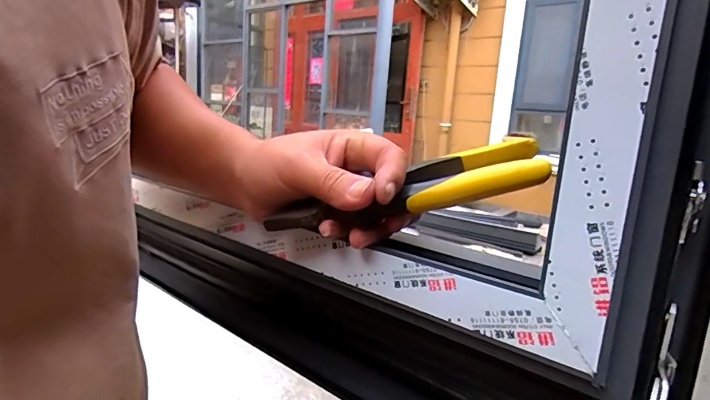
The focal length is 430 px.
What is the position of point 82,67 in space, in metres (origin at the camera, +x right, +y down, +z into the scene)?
(-0.152, -0.074, 0.242)

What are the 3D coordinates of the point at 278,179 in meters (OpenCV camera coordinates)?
(-0.053, -0.014, 0.301)

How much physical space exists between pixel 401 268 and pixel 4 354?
239mm

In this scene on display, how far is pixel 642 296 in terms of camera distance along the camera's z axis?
0.21m

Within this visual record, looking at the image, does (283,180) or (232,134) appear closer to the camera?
(283,180)

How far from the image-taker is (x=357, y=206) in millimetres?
273

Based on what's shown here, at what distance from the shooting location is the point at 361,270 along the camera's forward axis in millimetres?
315

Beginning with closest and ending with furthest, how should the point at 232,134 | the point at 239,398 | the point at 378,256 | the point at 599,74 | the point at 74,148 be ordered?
the point at 599,74 → the point at 74,148 → the point at 378,256 → the point at 232,134 → the point at 239,398

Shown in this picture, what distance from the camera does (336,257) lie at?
329mm

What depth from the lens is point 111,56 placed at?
265 mm

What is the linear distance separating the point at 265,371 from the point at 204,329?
1.580 ft

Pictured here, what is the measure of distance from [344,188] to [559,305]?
0.14m

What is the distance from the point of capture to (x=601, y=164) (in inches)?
8.36

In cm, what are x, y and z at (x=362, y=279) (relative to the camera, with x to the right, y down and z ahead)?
(0.6, 5.8, 31.4)

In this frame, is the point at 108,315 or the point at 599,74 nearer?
the point at 599,74

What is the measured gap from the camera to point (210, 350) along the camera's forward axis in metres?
2.45

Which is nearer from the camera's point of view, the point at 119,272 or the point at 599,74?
the point at 599,74

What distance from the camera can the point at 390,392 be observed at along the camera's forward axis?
1.185ft

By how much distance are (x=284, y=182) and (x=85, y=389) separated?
0.19 m

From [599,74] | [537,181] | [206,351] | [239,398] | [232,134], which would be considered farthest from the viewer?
[206,351]

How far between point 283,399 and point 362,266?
2186 mm

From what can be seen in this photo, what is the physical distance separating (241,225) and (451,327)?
222mm

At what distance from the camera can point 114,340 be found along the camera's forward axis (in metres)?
0.32
